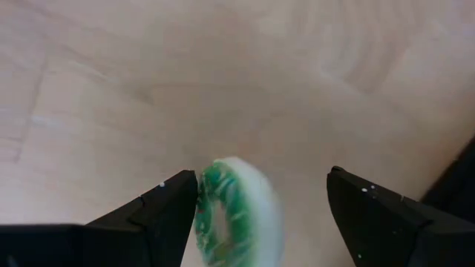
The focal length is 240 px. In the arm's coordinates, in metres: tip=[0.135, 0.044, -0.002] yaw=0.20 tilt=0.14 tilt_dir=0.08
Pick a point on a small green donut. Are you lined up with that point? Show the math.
Small green donut: pixel (231, 213)
Where the gripper would land: (260, 172)
Gap right in the image ≈ -0.016 m
Gap up in the image ≈ -0.007 m
Image right, in the arm's axes = (cos(yaw), sin(yaw)) = (cos(0.20), sin(0.20)) = (0.980, 0.199)
Image up, in the arm's axes = (-sin(yaw), cos(yaw)) = (-0.199, 0.980)
Move = gap right · image right + gap up · image up = -0.016 · (0.980, 0.199) + (-0.007) · (-0.199, 0.980) = (-0.014, -0.010) m
Goal = tip + move = (0.135, 0.044) + (-0.014, -0.010) = (0.121, 0.034) m
Distance to move = √((-0.014)² + (-0.010)²) = 0.017 m
Lined up (within 0.02 m)? 0.017 < 0.02, so yes
